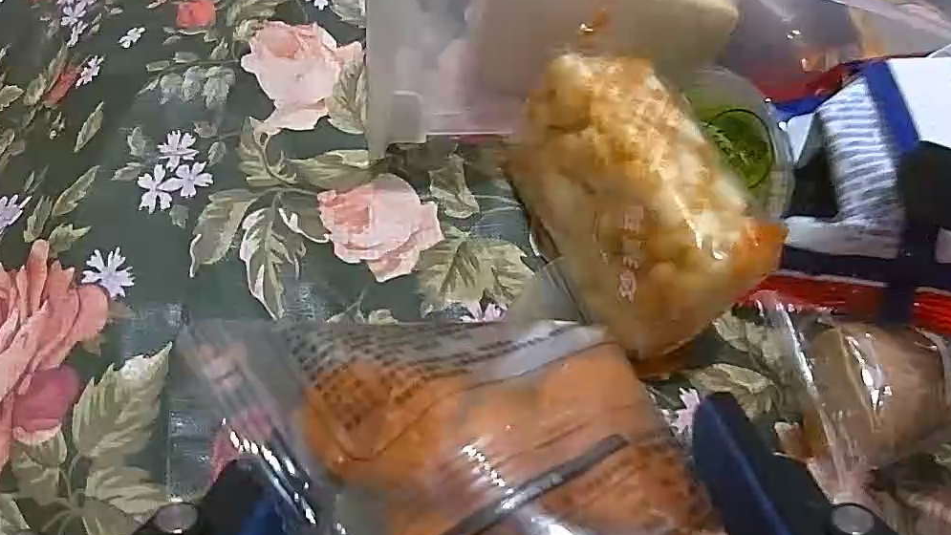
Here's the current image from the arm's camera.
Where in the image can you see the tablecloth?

[39, 250]

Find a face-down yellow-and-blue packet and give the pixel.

Not found

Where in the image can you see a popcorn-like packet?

[641, 212]

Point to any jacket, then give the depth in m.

No jacket in this image

